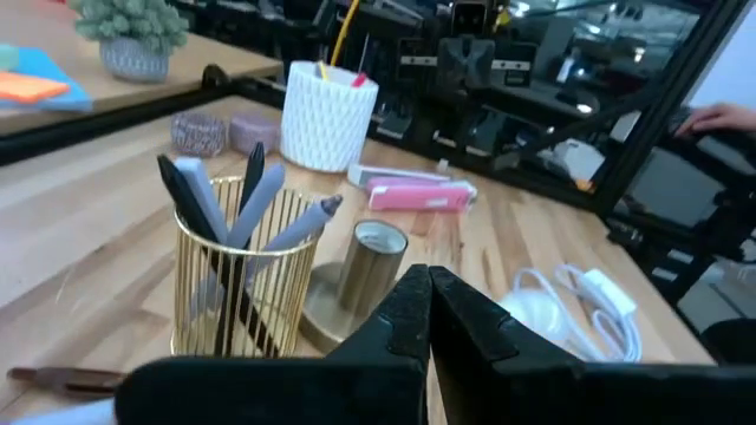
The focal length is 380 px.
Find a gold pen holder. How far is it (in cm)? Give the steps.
Pixel: (238, 325)
Edges: (176, 270), (308, 274)
Apparent size = sqrt((308 - 176)^2 + (274 - 270)^2) = 132 px
Actual size: about 6.8 cm
Depth = focal length * actual size / apparent size = 380 * 6.8 / 132 = 19.6 cm
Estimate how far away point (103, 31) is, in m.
0.536
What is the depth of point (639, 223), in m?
0.719
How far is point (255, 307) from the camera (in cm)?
19.8
